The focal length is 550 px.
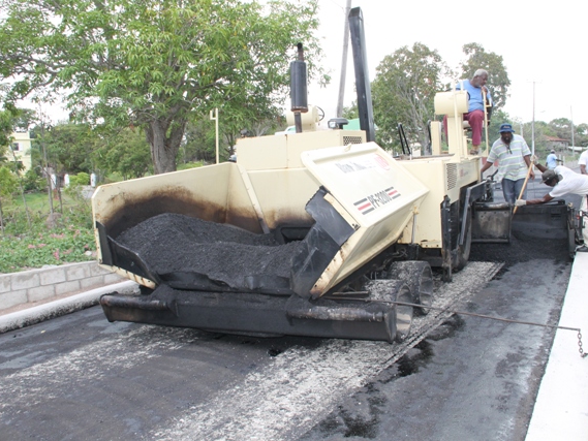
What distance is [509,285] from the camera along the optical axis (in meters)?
5.85

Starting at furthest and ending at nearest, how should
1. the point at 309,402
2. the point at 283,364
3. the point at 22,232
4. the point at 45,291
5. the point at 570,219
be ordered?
the point at 22,232 > the point at 570,219 > the point at 45,291 > the point at 283,364 > the point at 309,402

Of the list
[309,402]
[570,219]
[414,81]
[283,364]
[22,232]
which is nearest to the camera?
[309,402]

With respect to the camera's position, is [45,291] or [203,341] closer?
[203,341]

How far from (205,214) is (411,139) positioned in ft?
65.2

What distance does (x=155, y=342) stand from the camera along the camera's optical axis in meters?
4.35

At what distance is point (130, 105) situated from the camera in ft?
29.9

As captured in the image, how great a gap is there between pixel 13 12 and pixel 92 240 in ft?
15.4

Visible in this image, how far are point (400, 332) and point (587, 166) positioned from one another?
7677 mm

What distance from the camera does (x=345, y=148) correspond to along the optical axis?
404 centimetres

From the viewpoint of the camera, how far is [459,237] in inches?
219

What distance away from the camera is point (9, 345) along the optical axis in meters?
4.46

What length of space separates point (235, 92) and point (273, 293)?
6.44 meters

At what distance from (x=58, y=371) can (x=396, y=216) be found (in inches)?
102

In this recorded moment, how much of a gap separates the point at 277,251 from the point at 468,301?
2302mm

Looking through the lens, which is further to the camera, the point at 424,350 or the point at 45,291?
the point at 45,291

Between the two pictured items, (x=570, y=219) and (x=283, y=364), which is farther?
(x=570, y=219)

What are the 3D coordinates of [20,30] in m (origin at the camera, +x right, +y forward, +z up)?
(-4.55, 9.22, 3.16)

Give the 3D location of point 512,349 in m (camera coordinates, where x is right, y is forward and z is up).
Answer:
(1.55, 3.88, -0.92)

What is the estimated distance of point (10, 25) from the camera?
9304mm

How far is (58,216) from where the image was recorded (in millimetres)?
10275

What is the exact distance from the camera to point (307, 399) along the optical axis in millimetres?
3177

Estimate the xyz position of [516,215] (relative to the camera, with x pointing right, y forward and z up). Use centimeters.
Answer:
(294, 723, 7)
